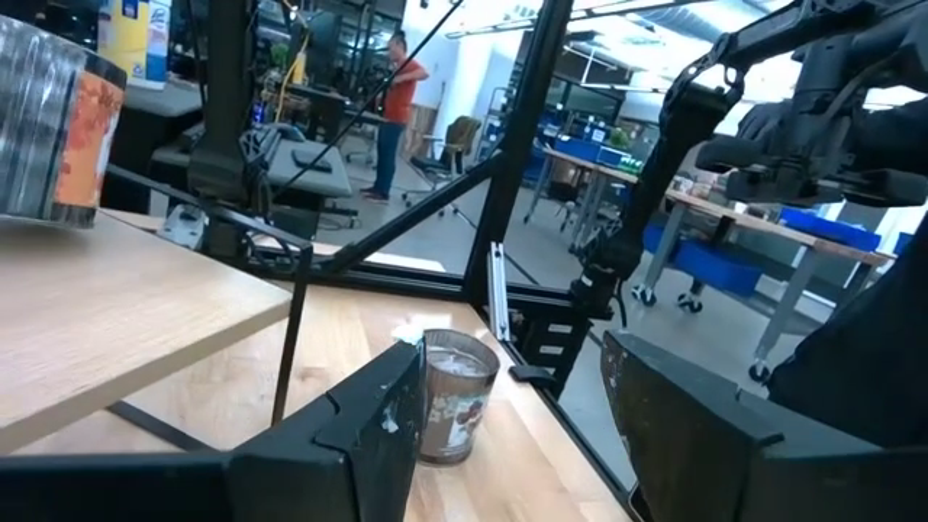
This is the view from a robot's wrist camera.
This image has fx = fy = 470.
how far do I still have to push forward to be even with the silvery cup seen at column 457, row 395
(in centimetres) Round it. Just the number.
21
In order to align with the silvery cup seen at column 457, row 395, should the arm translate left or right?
left
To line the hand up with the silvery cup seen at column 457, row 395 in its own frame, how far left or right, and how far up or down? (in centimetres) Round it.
left: 2, down: 16
